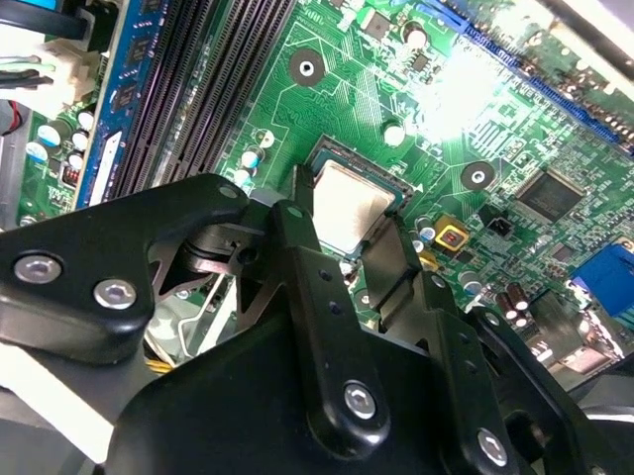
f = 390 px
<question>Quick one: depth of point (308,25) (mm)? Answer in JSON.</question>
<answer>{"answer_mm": 124}</answer>
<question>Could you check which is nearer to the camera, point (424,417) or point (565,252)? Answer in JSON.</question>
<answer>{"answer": "point (424,417)"}</answer>
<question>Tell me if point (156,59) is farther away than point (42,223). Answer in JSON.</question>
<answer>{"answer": true}</answer>
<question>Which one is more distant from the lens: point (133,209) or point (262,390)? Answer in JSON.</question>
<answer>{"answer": "point (133,209)"}</answer>
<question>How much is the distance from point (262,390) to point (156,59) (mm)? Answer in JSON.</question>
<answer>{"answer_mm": 111}</answer>
